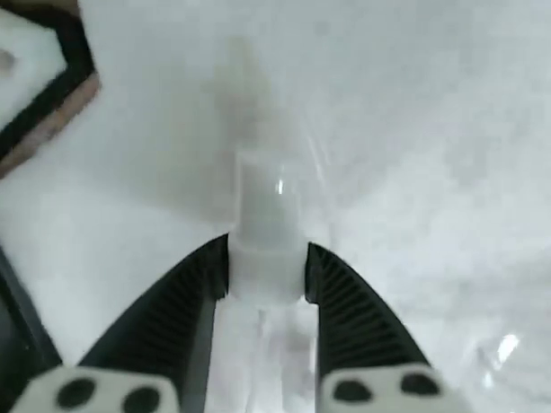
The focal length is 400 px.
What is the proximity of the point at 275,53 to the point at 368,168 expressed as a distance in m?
0.046

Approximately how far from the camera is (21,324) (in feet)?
0.510

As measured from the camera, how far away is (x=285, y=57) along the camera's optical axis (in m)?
0.119

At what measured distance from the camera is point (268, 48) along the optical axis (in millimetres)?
118

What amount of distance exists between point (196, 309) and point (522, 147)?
0.352ft

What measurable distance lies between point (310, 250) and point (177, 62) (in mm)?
70

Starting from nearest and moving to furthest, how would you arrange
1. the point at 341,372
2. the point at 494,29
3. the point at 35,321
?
the point at 341,372
the point at 494,29
the point at 35,321

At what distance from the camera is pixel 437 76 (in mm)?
118

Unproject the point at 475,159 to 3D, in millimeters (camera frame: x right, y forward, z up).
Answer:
(62, 126, 15)

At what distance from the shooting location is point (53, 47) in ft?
0.390

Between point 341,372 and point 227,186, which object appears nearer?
point 341,372

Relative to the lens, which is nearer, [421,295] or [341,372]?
[341,372]

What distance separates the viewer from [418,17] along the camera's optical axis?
0.370 ft

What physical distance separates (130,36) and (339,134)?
68 millimetres

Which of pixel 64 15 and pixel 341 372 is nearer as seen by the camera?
pixel 341 372

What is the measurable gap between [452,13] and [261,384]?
150mm

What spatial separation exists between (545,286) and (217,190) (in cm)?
11.8

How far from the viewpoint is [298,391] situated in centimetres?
16.7

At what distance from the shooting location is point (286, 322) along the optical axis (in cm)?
15.7

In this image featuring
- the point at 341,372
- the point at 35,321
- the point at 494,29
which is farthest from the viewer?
the point at 35,321

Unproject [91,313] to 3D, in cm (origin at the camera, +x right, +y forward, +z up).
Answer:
(-7.1, 15.9, -4.2)

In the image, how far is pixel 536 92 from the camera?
118 millimetres

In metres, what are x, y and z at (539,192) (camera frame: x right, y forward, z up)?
(0.084, 0.128, 0.004)
